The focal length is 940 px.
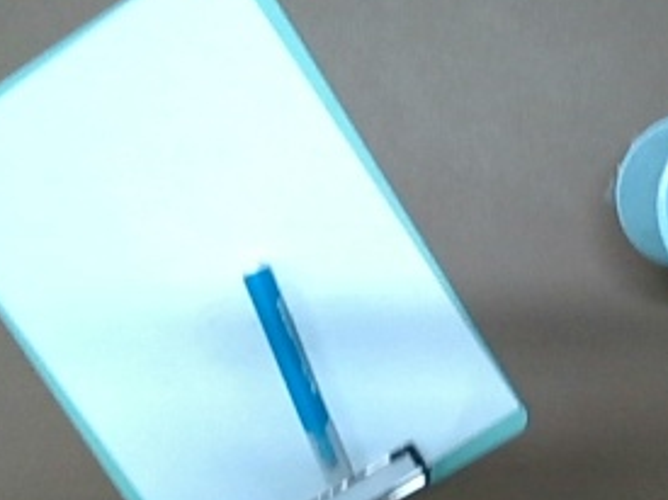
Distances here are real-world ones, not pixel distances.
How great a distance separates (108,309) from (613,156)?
28.9 cm

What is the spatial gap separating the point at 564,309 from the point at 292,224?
0.156 metres

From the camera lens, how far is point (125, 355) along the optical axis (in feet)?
1.748

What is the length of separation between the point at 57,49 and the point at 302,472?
0.870ft

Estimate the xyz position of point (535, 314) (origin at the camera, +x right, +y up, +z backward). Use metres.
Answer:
(0.112, -0.036, -0.514)

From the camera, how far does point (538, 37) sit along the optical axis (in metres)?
0.505

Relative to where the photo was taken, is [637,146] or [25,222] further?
[25,222]

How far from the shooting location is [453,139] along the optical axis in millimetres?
512

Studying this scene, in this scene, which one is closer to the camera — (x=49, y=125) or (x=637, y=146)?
(x=637, y=146)

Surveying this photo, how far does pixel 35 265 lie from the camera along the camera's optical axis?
53.4 cm

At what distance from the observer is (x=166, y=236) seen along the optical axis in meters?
0.527

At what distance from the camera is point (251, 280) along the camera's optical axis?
51.1cm

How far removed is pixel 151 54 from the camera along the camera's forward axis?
20.54 inches

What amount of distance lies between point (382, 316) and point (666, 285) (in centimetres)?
15.7

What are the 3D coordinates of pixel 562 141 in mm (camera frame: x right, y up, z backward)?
(123, 57, -507)

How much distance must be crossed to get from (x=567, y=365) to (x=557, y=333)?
1.9cm

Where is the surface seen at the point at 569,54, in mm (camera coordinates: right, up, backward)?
(125, 103, -504)

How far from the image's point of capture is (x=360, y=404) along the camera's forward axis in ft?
1.713

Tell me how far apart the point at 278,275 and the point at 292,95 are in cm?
9.6

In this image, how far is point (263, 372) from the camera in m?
0.526
